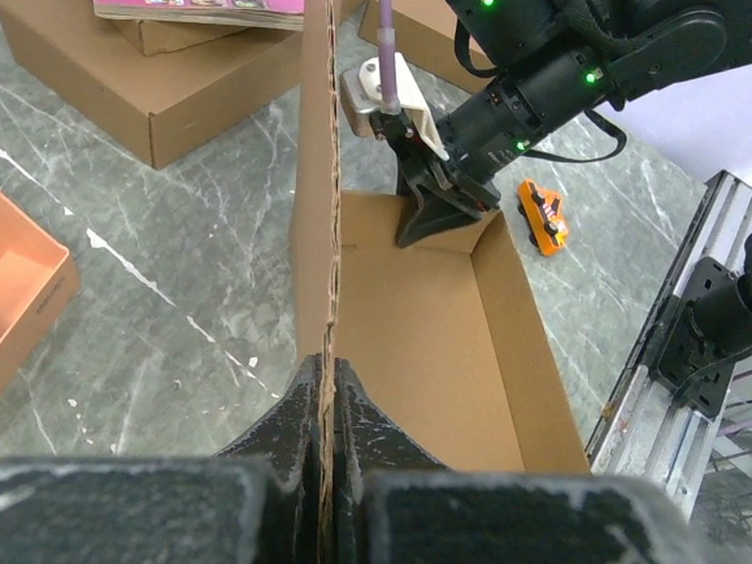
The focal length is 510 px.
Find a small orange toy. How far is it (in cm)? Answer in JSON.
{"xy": [539, 205], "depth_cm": 52.7}
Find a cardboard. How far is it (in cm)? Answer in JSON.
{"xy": [424, 17], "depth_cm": 59.2}
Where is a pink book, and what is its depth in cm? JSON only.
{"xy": [256, 9], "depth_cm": 43.8}
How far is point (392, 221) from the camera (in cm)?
45.3
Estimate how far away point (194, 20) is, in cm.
42.6
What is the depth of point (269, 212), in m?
0.468
